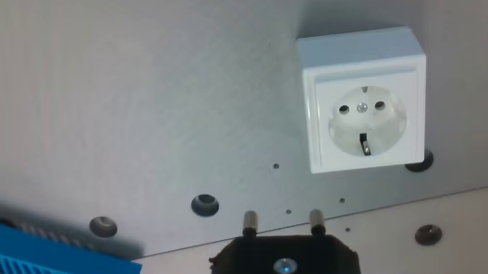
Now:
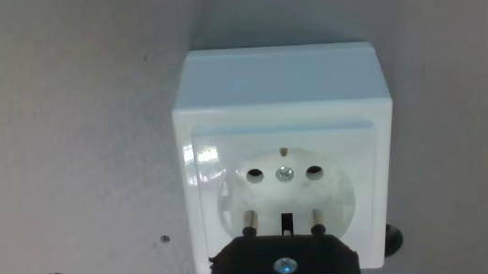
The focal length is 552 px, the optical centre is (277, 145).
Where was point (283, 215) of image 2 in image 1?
[361, 134]
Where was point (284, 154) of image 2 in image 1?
[365, 91]
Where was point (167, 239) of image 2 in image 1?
[277, 166]
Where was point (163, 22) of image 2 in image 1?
[281, 22]
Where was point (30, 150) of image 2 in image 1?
[194, 109]
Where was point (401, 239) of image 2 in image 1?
[432, 158]
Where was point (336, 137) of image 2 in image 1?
[395, 78]
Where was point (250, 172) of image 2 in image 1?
[340, 108]
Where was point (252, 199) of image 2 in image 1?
[342, 125]
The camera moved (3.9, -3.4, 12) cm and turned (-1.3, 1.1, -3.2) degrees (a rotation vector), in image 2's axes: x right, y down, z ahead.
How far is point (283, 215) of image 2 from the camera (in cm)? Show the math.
Same point in image 1: (361, 134)
Lens distortion: small
Corrected for the turn = (361, 134) rotated by (1.3, -1.1, 3.2) degrees = (351, 126)
Disparity in y = 126 - 215 = -89 px
Pixels from centre = 126 - 145 = -19 px
Depth = (focal length · move down - pixels from centre · move ahead) / disparity = (552 · (-3.4) - (-19) · 12) / (-89) = (-1876.8 - (-228)) / (-89) = -1648.8 / (-89) = 18.5 cm
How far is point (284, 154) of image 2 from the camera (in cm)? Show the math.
Same point in image 1: (365, 91)
Lens distortion: small
Corrected for the turn = (365, 91) rotated by (1.3, -1.1, 3.2) degrees = (358, 83)
Disparity in x = 358 - 284 = 74 px
Pixels from centre = 358 - 277 = 81 px
Depth = (focal length · move right - pixels from centre · move ahead) / disparity = (552 · 3.9 - 81 · 12) / 74 = (2152.8 - 972) / 74 = 1180.8 / 74 = 16.0 cm
